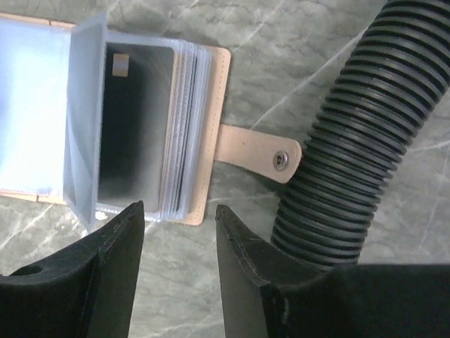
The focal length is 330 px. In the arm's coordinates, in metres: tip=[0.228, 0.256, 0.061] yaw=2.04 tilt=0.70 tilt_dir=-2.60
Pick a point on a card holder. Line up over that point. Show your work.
Card holder: at (84, 104)
Where the gripper would land: (185, 190)
Gap right in the picture ≈ -0.043 m
Gap up in the picture ≈ 0.048 m
Picture right, in the arm's axes = (cos(yaw), sin(yaw)) = (cos(2.04), sin(2.04)) = (-0.452, 0.892)
Picture up, in the arm's axes = (-sin(yaw), cos(yaw)) = (-0.892, -0.452)
Move = gap right * picture right + gap up * picture up = -0.043 * (-0.452, 0.892) + 0.048 * (-0.892, -0.452) = (-0.023, -0.060) m
New position = tip + move = (0.228, 0.256) + (-0.023, -0.060) = (0.205, 0.196) m
Length of the move = sqrt((-0.023)^2 + (-0.060)^2) = 0.064 m
Already lined up (within 0.02 m)? 0.064 >= 0.02, so no
